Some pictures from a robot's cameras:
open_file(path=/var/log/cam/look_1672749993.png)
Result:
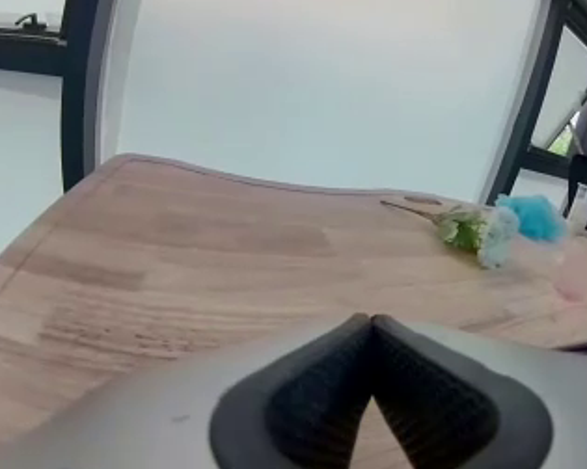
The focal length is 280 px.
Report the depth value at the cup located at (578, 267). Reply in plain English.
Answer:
The camera sees the cup located at (578, 267) at a depth of 12.1 inches.
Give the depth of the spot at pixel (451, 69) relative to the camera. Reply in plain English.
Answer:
The distance between the camera and the spot at pixel (451, 69) comes out to 32.3 inches.
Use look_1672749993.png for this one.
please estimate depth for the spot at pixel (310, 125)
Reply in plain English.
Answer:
Looking through the camera, the spot at pixel (310, 125) is about 34.5 inches away.
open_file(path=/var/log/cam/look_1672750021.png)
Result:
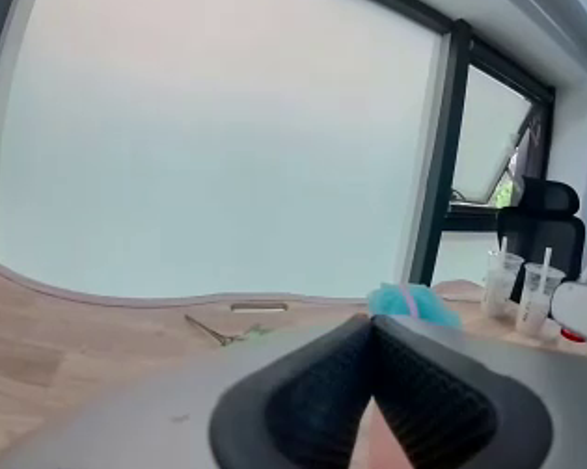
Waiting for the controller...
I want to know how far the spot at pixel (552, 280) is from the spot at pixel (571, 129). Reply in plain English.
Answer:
The distance from the spot at pixel (552, 280) to the spot at pixel (571, 129) is 53.1 inches.
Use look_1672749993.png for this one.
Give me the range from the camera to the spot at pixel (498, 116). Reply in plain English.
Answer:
Relative to the camera, the spot at pixel (498, 116) sits at a depth of 37.6 inches.
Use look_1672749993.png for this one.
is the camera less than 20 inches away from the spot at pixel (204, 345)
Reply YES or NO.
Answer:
YES
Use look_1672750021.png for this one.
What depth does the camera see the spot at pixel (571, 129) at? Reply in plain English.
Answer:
The distance from the camera to the spot at pixel (571, 129) is 40.5 inches.
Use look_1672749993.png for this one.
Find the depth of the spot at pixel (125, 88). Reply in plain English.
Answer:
The camera is separated from the spot at pixel (125, 88) by 29.1 inches.
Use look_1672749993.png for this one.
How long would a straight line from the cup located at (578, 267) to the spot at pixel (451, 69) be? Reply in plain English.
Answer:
Measured in 3D, the distance from the cup located at (578, 267) to the spot at pixel (451, 69) is 34.4 inches.
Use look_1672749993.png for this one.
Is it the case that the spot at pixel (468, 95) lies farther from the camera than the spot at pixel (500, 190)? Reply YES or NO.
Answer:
NO
